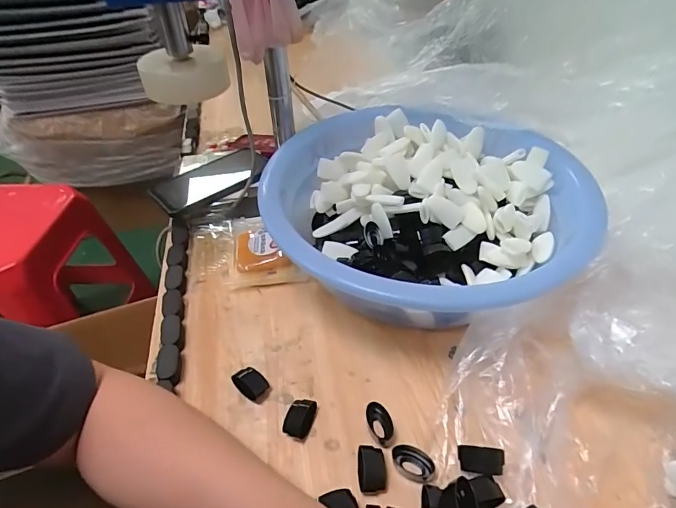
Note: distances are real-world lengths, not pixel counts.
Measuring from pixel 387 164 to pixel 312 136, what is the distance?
4.02 inches

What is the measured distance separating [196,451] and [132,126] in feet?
4.349

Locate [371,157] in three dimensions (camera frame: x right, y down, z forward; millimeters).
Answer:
(43, -126, 543)

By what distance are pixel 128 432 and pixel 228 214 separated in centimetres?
32.8

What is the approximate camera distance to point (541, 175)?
45.9 centimetres

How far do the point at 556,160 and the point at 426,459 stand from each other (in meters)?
0.356

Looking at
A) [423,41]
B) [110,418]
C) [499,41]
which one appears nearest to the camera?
[110,418]

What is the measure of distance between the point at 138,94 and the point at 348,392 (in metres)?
1.306

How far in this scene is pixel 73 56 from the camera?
1.252 metres

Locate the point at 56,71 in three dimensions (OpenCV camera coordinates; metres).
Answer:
(-0.861, -0.557, 1.277)

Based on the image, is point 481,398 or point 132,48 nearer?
point 481,398

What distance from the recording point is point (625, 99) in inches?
17.98

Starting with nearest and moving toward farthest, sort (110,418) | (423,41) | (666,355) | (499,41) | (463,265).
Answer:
(110,418) → (666,355) → (463,265) → (499,41) → (423,41)

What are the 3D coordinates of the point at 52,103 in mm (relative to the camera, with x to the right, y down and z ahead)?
(-885, -467, 1296)

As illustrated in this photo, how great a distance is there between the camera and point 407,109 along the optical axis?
22.17 inches

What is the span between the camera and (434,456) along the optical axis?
1.107ft

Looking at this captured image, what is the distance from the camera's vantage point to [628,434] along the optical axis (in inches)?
13.52

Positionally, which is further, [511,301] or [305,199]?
[305,199]

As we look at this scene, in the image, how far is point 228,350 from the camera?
16.68 inches

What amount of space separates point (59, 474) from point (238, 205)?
368 mm

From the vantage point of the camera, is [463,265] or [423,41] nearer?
[463,265]

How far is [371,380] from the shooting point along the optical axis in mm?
398

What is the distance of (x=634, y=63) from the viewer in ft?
1.871
